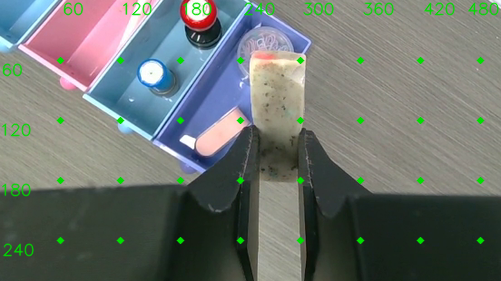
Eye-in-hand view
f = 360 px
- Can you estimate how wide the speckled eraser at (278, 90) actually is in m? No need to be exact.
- 0.02 metres
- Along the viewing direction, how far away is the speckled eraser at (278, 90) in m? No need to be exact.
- It's roughly 0.13 metres from the lens.
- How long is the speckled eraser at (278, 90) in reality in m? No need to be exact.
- It's about 0.05 metres long.
